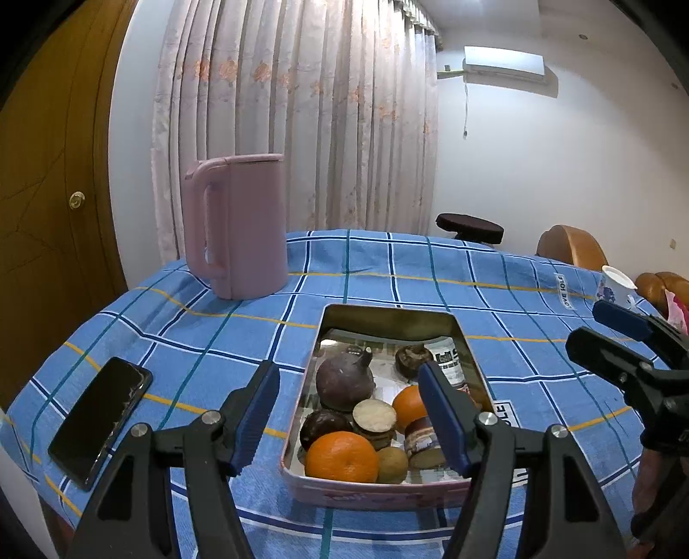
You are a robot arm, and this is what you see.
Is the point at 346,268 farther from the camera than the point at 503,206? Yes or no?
no
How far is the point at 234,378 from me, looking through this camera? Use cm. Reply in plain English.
About 23.8 cm.
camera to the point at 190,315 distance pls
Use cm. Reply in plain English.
The depth is 32.7 cm.
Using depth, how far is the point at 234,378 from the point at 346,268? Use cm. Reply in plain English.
It comes to 29.2 cm.
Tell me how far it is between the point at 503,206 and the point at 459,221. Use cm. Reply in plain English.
Estimated: 66.9 cm.
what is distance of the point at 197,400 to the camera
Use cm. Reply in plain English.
The point at 197,400 sits about 20.5 cm away.
